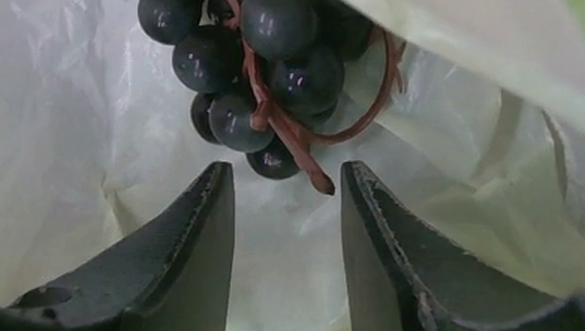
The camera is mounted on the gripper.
Q: Of the two, the spot at pixel (548, 246) and the spot at pixel (501, 39), which one is farther back?
A: spot at pixel (548, 246)
Q: Say the depth of the spot at pixel (24, 256). Give it in millimeters. Leave out the unit.
A: 243
Q: Let me check the distance from the spot at pixel (501, 39) to the spot at pixel (24, 256). Give it in millimeters. Leave out the unit.
A: 194
Q: Measure the spot at pixel (187, 172) to the spot at pixel (310, 288), straight line. Give it in millimeters. Leave out the unit.
A: 55
